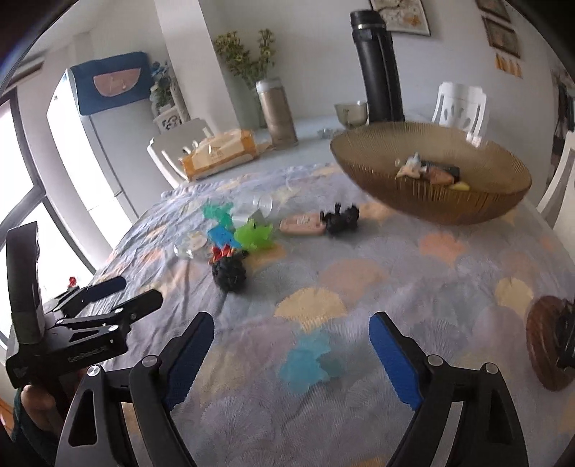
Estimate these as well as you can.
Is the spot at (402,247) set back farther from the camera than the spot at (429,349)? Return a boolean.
True
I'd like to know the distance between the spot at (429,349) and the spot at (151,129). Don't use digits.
One hundred forty-one centimetres.
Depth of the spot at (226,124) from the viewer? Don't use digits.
Eighty-five centimetres.
